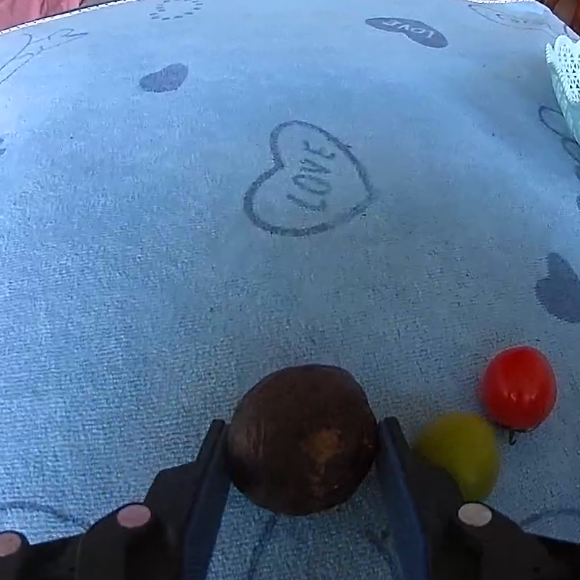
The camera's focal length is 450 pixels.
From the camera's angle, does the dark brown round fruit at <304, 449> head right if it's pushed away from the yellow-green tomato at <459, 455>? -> no
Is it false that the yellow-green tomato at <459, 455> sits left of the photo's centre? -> yes
